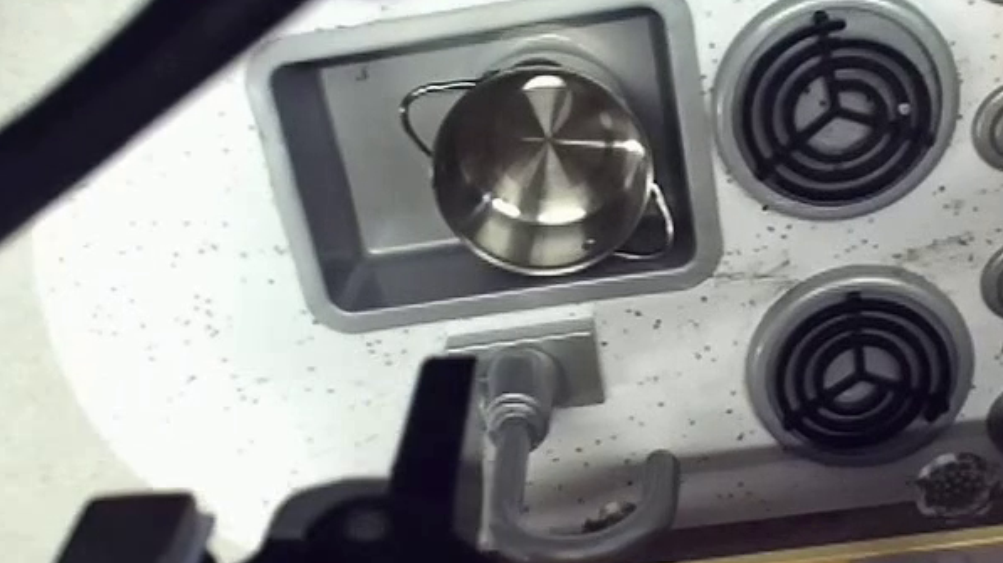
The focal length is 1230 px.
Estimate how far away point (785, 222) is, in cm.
71.2
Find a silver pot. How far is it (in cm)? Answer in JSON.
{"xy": [546, 189], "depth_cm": 72.5}
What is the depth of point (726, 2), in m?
0.66
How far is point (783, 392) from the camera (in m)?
0.74
